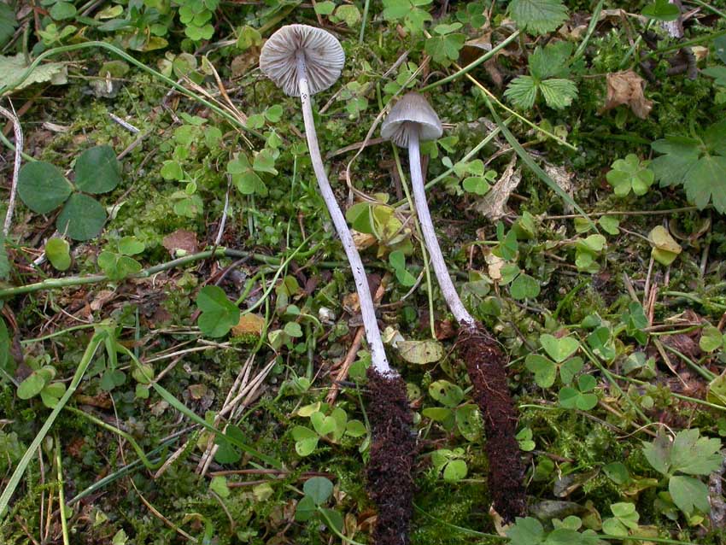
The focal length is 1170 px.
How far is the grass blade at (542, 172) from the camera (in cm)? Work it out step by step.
Endpoints: (483, 96), (597, 229)
True size: about 6.4 cm
Size in pixels = sqrt((597 - 483)^2 + (229 - 96)^2) = 175 px
Distance = focal length * true size / size in pixels = 1170 * 6.4 / 175 = 42.8 cm
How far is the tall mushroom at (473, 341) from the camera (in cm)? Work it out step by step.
Endpoints: (398, 99), (522, 512)
True size: about 14.9 cm
Size in pixels = sqrt((522 - 398)^2 + (512 - 99)^2) = 431 px
Distance = focal length * true size / size in pixels = 1170 * 14.9 / 431 = 40.4 cm
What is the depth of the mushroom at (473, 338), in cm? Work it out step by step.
Endpoints: (399, 99), (522, 513)
True size: about 14.9 cm
Size in pixels = sqrt((522 - 399)^2 + (513 - 99)^2) = 432 px
Distance = focal length * true size / size in pixels = 1170 * 14.9 / 432 = 40.4 cm
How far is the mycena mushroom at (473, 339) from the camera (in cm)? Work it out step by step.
Endpoints: (401, 96), (525, 506)
True size: about 14.8 cm
Size in pixels = sqrt((525 - 401)^2 + (506 - 96)^2) = 428 px
Distance = focal length * true size / size in pixels = 1170 * 14.8 / 428 = 40.5 cm
